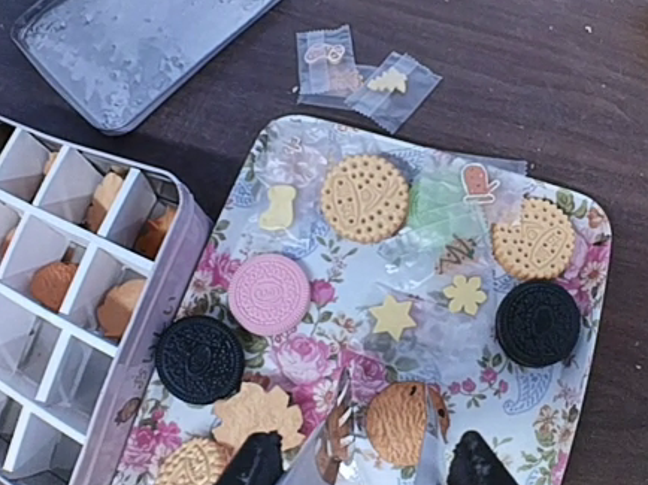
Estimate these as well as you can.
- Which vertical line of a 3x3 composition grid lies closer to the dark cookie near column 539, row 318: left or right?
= right
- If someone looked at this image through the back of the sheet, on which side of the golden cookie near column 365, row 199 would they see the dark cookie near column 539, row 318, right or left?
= left
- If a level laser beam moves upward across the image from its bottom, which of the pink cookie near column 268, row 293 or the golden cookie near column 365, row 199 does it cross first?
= the pink cookie
